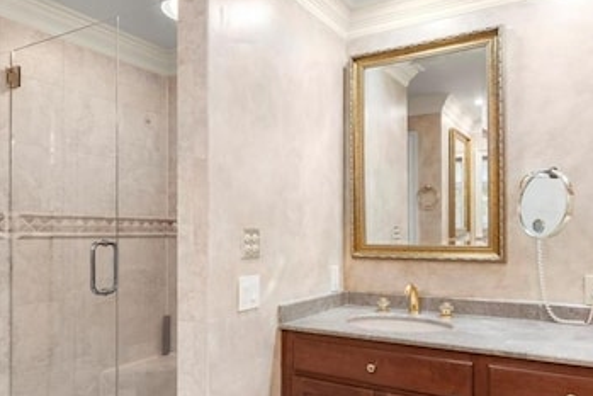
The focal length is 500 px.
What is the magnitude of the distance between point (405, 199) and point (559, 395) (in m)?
1.20

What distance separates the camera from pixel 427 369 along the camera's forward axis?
1770mm

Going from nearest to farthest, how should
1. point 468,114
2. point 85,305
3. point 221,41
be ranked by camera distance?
point 221,41 < point 468,114 < point 85,305

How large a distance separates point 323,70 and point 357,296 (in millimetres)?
1151

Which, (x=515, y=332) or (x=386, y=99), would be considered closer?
(x=515, y=332)

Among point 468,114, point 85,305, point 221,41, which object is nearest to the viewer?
point 221,41

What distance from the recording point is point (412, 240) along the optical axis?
2470 millimetres

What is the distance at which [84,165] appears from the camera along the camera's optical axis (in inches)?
113

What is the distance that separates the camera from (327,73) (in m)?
2.54

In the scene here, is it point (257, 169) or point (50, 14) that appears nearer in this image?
point (257, 169)

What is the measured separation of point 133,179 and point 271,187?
44.3 inches

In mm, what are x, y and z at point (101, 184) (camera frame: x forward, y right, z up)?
(2860, -1098, 66)

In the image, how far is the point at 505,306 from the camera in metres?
2.17

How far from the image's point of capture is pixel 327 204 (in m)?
2.50

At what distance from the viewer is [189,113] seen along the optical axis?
1793mm

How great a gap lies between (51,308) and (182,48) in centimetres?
167

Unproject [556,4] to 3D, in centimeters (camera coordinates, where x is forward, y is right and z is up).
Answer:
(221, 112, 82)

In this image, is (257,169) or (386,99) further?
(386,99)

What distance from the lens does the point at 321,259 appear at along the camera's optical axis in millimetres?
2444

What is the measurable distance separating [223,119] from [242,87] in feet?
0.60

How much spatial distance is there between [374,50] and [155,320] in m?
1.90

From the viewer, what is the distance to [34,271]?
2.60m

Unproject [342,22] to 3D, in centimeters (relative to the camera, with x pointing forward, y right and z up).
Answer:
(265, 24, 88)
